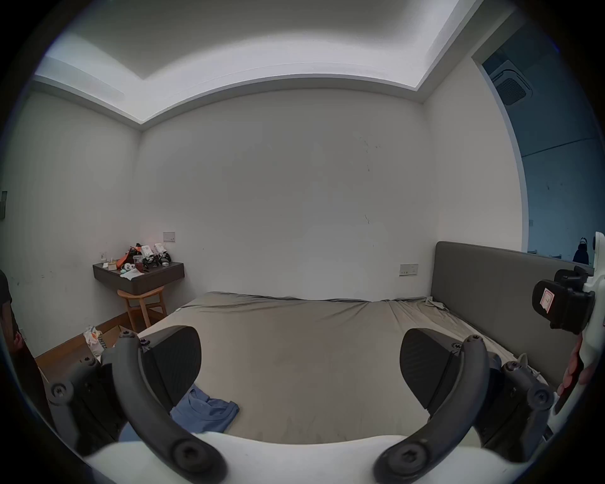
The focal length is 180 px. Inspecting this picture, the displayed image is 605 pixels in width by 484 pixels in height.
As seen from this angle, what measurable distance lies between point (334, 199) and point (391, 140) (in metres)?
0.744

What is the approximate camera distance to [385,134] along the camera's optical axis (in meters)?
1.232

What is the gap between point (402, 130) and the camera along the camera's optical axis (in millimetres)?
1216

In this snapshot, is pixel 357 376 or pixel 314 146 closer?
pixel 357 376

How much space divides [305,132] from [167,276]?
1.656m

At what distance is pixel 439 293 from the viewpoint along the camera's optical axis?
113.7 centimetres

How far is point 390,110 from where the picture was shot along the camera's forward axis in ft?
3.951

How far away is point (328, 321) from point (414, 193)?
1196 millimetres

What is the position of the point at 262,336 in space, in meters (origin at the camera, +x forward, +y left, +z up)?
(0.849, 0.212, -0.497)

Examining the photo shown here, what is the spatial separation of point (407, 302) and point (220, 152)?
202.0cm

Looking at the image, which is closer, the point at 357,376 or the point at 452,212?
the point at 357,376

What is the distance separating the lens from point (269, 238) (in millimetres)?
1368

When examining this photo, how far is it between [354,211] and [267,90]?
1.380m

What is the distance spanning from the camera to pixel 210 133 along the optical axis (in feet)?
4.347

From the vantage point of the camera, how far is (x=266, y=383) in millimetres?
523

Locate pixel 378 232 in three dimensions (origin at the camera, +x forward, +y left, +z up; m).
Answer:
(1.306, -0.585, 0.083)

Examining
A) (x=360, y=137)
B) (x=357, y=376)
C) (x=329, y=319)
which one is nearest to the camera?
(x=357, y=376)

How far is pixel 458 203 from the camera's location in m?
1.011

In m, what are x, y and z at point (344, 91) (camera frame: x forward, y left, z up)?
(1.217, -0.381, 1.373)

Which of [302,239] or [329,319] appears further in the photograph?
[302,239]

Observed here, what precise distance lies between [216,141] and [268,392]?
1.797 m

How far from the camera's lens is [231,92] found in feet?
3.919

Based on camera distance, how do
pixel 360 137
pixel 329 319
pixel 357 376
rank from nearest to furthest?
pixel 357 376
pixel 329 319
pixel 360 137
